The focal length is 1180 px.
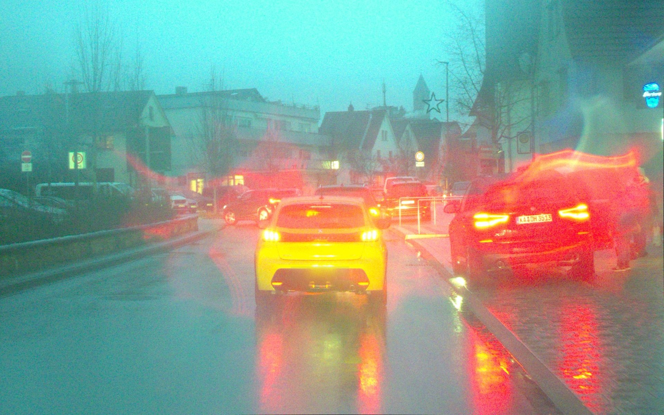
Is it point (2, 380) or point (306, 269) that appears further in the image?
point (306, 269)

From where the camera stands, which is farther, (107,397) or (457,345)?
(457,345)

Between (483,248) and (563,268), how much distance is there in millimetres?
1181

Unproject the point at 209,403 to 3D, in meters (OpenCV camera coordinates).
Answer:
(-0.84, 1.40, 8.31)

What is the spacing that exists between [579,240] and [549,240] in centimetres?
43

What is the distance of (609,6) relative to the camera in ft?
118

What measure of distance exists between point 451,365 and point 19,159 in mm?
53003

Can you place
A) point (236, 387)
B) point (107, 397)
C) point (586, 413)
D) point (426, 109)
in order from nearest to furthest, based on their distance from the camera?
point (586, 413) → point (107, 397) → point (236, 387) → point (426, 109)

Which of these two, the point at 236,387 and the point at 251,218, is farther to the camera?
the point at 251,218

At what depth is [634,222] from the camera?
18.1 metres

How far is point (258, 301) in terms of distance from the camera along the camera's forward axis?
14492mm

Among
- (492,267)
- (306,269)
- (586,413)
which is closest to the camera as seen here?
(586,413)

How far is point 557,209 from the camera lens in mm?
17062

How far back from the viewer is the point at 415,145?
77.5 meters

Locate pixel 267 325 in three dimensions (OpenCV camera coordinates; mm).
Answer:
(-757, 1479, 14401)

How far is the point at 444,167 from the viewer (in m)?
77.3

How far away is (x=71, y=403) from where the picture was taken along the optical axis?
27.2 feet

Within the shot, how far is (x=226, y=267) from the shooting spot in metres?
14.6

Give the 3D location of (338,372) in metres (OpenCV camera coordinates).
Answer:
(0.11, 2.05, 14.41)

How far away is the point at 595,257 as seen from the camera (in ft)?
55.9

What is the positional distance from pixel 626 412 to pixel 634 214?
10.6m

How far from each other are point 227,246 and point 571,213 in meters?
5.33

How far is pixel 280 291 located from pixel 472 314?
2.40 m
